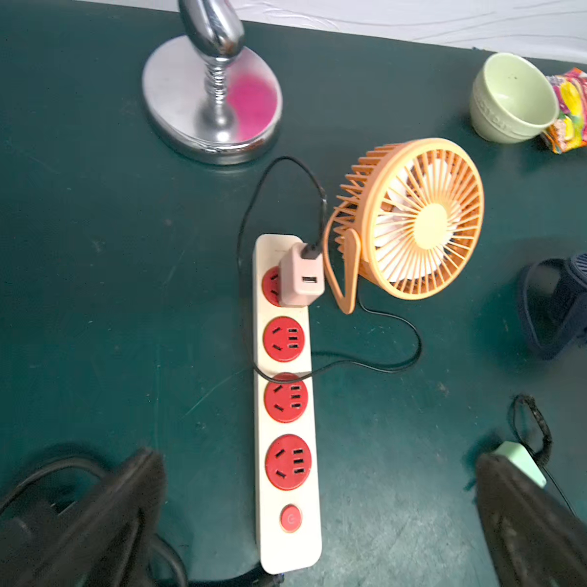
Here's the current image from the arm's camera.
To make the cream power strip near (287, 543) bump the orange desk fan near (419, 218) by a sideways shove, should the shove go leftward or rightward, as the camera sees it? Rightward
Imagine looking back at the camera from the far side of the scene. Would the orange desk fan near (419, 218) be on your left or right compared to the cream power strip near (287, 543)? Left
